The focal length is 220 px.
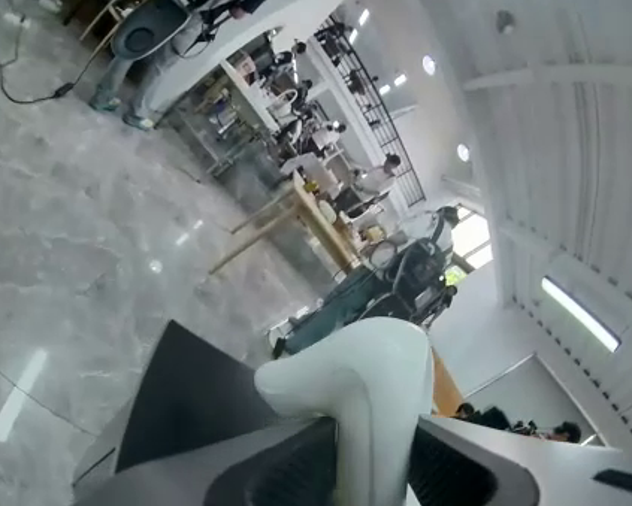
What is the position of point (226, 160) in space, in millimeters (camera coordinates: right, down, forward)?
(-885, -917, 2214)

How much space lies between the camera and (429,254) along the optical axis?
114.8 cm

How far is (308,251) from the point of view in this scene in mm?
2709

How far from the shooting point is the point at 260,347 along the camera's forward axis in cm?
143.5

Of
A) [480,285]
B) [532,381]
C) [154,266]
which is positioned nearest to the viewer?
[154,266]

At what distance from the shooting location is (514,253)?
265.4 cm

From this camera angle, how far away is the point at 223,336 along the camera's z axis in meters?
1.238

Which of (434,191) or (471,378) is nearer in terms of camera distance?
(471,378)

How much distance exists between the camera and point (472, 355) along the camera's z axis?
3036mm

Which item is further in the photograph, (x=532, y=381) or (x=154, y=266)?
(x=532, y=381)

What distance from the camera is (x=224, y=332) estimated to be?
1272mm

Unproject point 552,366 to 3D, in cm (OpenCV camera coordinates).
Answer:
(356.2, 158.8, 197.9)

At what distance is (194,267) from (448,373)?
12.472 ft

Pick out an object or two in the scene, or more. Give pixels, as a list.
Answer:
- white holder [369,394]

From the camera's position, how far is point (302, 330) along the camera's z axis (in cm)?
139.1

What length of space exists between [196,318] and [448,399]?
3584 mm

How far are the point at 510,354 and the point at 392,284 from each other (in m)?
3.435

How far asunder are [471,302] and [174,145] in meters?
5.159
